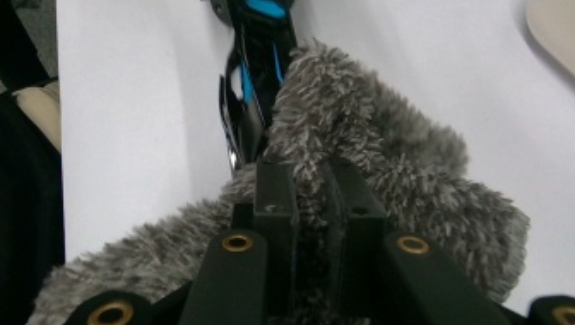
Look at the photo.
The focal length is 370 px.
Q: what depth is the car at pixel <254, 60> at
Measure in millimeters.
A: I'd say 164 millimeters.
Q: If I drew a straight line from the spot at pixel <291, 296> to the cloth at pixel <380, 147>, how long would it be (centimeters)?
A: Best guess: 5.9 centimeters.
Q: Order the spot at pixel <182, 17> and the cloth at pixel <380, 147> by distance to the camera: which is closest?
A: The cloth at pixel <380, 147> is closest.
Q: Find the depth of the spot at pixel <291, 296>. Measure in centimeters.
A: Looks like 7.6 centimeters.
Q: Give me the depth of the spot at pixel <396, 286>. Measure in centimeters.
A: It's 6.4 centimeters away.
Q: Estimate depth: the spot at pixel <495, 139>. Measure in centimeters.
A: The depth is 19.5 centimeters.
